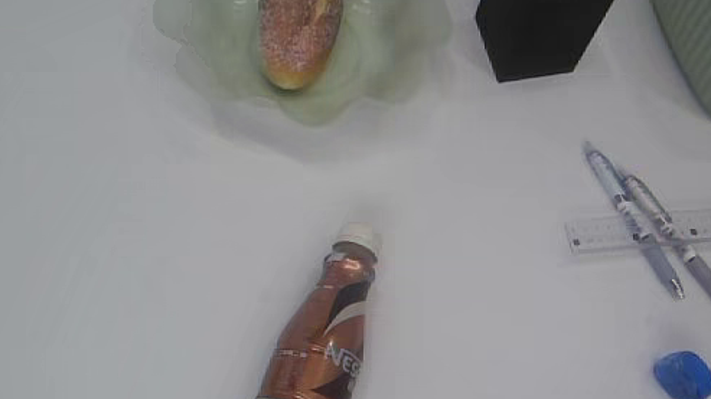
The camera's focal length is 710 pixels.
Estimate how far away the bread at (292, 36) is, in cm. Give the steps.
Actual size ≈ 5.9 cm
Endpoints: (258, 36), (336, 36)
Size in the image = 336 − 258 = 78 px
Distance from the camera = focal length × actual size / size in the image = 710 × 5.9 / 78 = 53.7 cm
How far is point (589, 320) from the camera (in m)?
0.540
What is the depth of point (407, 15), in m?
0.585
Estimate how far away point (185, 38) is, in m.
0.535
